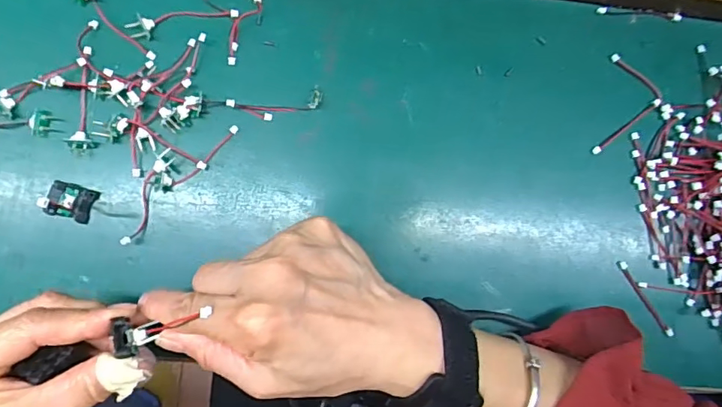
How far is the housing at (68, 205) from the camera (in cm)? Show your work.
Opposite edges: (37, 200), (90, 215)
Real size ≈ 3.3 cm
Size in pixels = sqrt((90 - 37)^2 + (215 - 200)^2) = 55 px
Focal length ≈ 500 px
Depth = focal length * real size / size in pixels = 500 * 3.3 / 55 = 30.0 cm
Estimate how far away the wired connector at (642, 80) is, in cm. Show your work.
Opposite edges: (614, 53), (663, 104)
Real size ≈ 4.7 cm
Size in pixels = sqrt((663 - 614)^2 + (104 - 53)^2) = 71 px
Depth = focal length * real size / size in pixels = 500 * 4.7 / 71 = 33.1 cm
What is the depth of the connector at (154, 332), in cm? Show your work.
Opposite edges: (132, 339), (211, 306)
Real size ≈ 4.0 cm
Size in pixels = sqrt((211 - 132)^2 + (339 - 306)^2) = 86 px
Depth = focal length * real size / size in pixels = 500 * 4.0 / 86 = 23.3 cm
